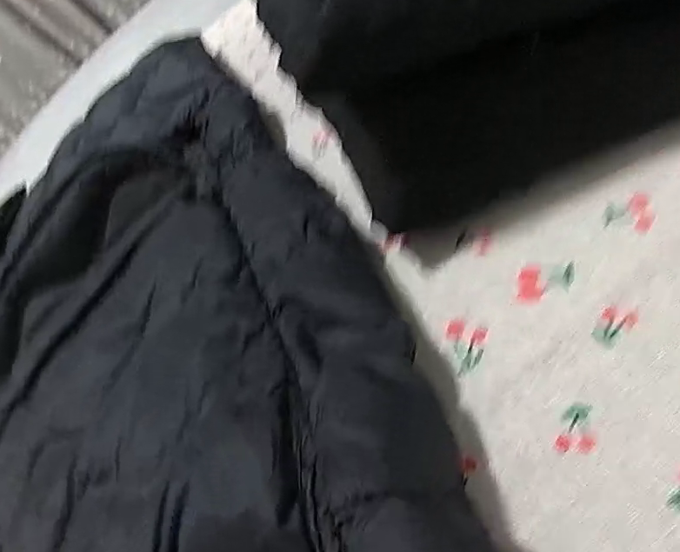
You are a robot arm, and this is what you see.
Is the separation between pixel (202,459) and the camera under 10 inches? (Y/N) Y
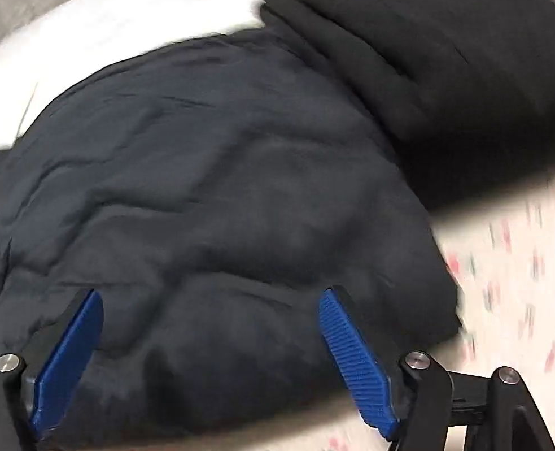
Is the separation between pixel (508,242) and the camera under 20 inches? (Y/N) Y
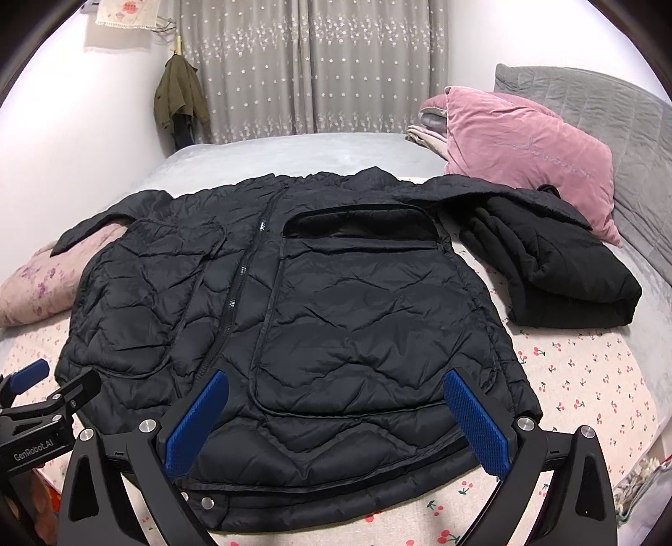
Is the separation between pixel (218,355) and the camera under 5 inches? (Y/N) N
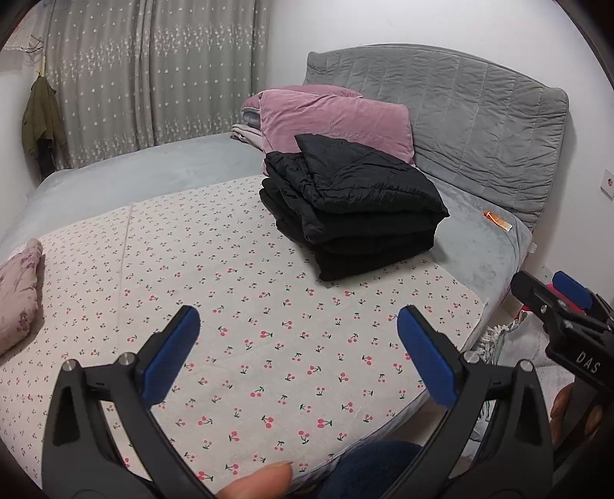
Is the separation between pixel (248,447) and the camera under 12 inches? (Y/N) Y
